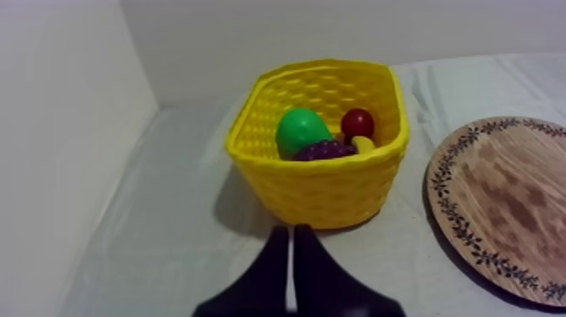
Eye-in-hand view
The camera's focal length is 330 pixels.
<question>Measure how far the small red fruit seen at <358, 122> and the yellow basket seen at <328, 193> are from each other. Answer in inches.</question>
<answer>6.7 in</answer>
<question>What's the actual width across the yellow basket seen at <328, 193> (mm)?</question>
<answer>184 mm</answer>
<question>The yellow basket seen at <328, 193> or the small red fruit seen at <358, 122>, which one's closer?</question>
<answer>the yellow basket</answer>
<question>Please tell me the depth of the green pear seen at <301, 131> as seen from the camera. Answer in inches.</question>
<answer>15.5 in</answer>
